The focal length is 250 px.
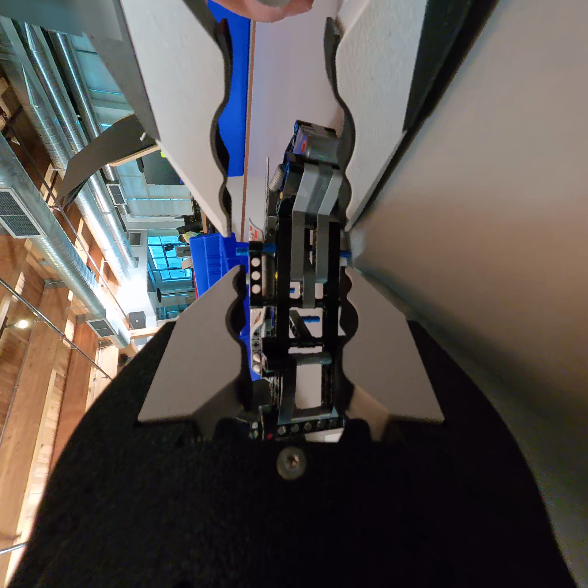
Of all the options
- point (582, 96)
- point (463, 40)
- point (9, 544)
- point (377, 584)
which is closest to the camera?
point (377, 584)

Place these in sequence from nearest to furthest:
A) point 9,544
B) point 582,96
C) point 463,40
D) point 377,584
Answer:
point 377,584 → point 582,96 → point 463,40 → point 9,544

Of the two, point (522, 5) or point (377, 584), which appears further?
point (522, 5)

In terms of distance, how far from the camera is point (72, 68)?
4553 millimetres

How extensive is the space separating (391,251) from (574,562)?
0.118m

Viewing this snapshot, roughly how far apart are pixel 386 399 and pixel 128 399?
0.069 meters

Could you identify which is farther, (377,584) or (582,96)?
(582,96)

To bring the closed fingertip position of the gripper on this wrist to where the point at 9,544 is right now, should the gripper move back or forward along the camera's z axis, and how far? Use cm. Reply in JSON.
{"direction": "forward", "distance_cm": 256.9}

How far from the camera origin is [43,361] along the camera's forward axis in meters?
3.827

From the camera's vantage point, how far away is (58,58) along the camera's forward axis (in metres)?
4.441

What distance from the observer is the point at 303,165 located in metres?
0.119

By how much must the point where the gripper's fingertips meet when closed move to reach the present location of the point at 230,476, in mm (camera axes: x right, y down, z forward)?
(-12, 50, -105)

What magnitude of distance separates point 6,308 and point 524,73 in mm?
4740

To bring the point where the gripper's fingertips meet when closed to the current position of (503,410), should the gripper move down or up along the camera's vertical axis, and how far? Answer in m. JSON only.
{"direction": "down", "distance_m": 0.055}

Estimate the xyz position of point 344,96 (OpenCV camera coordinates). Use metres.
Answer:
(0.017, -0.066, 0.082)

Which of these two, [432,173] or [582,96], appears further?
[432,173]

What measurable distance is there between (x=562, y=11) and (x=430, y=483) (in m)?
0.114

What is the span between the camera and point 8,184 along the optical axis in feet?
8.802

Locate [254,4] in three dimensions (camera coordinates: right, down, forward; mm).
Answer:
(-17, -124, 106)

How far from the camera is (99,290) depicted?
15.243 feet

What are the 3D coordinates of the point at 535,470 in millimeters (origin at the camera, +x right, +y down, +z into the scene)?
(77, 56, 78)

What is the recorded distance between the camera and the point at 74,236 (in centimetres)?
479.1

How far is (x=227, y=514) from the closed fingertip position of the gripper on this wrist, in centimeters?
12.2

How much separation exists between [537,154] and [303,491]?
10.3cm

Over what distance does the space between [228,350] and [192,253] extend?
410mm

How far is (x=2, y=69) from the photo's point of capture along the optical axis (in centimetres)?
354.1

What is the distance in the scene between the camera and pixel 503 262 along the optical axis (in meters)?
0.079
